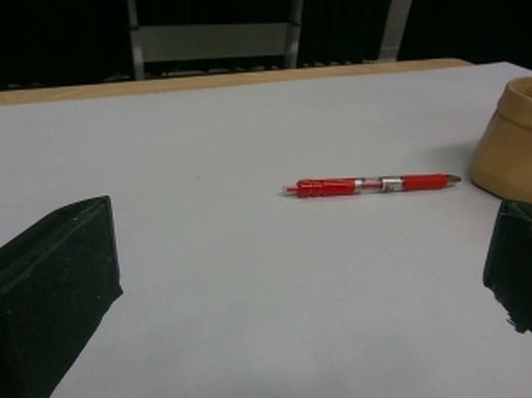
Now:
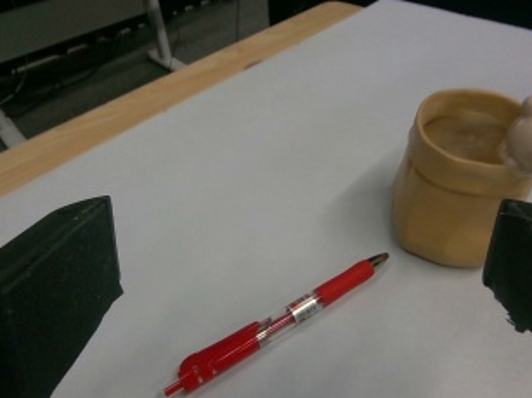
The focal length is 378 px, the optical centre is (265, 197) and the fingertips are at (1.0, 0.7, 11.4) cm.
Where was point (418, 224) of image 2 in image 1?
[489, 156]
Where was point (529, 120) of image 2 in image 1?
out of view
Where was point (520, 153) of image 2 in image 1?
out of view
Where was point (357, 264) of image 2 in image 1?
[435, 175]
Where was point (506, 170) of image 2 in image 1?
out of view
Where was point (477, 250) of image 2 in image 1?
out of view
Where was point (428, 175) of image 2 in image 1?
[506, 113]
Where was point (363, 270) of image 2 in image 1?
[439, 179]
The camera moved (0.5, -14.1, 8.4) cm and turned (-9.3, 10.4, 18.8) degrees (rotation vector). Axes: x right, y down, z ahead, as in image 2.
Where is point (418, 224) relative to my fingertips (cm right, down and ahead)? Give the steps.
Same point in image 1: (489, 156)
Lens distortion: small
With the camera's turn undone = (489, 156) rotated by (9.3, -10.4, -18.8) degrees = (380, 42)
Shift in y = 42 - 224 = -182 px
Pixels from centre = 42 - 197 = -155 px
Depth = (focal length × move down - pixels from centre × move ahead) / shift = (378 × (-14.1) - (-155) × 8.4) / (-182) = (-5329.8 - (-1302)) / (-182) = -4027.8 / (-182) = 22.1 cm
Right of the camera = (x - centre x) × depth / focal length = (418 - 265) × 22.1 / 378 = 8.9 cm
Down from the camera = (y - centre y) × depth / focal length = (224 - 197) × 22.1 / 378 = 1.6 cm
From the fingertips = (right, down, depth) - fingertips = (8.9, 1.6, 22.1) - (1.0, 0.7, 11.4) = (7.9, 0.9, 10.7) cm
Is that point where the fingertips would close? no
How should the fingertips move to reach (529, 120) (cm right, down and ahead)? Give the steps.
Same point in image 1: out of view, so can't triangulate
Estimated depth ≈ 16.9 cm
Right of the camera ≈ 12.0 cm
Down from the camera ≈ -3.5 cm
From the fingertips = (right, down, depth) - fingertips = (12.0, -3.5, 16.9) - (1.0, 0.7, 11.4) = (11.0, -4.2, 5.5) cm
Is that point where the fingertips would close? no
